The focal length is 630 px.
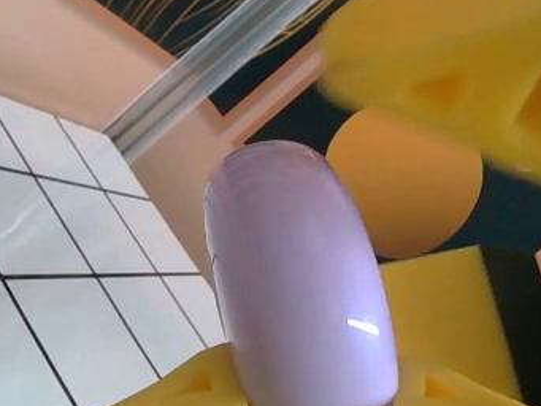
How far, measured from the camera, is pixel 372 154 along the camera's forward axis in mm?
707

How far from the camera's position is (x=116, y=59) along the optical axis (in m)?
0.678

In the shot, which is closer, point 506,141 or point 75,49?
point 506,141

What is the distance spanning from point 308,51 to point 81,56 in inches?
10.26

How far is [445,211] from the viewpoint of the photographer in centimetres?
67.6

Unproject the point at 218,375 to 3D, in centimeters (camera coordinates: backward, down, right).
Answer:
(-8.3, 2.2, -0.7)

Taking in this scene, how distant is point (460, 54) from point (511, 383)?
3.53 inches

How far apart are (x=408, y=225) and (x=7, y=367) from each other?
1.483ft

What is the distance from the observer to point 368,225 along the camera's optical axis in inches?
27.55

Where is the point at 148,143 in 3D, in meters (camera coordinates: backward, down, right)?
(-0.784, -0.074, -0.150)

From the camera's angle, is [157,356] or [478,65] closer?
[478,65]

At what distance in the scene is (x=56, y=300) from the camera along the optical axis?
0.424 metres

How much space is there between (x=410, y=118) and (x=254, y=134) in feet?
2.253

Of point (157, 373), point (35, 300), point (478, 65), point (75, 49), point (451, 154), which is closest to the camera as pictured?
point (478, 65)

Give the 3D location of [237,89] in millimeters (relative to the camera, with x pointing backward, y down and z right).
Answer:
(-765, -139, -40)

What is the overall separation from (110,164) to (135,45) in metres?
0.131

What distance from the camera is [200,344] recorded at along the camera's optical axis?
0.554 m

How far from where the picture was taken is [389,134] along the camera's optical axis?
70.3cm

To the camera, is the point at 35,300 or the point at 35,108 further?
the point at 35,108

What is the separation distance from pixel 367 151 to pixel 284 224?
645 mm

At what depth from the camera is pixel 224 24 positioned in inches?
29.30

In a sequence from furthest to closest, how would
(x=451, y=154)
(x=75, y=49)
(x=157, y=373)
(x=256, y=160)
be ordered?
(x=451, y=154) → (x=75, y=49) → (x=157, y=373) → (x=256, y=160)

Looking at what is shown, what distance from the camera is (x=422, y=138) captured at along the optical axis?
69.1 centimetres
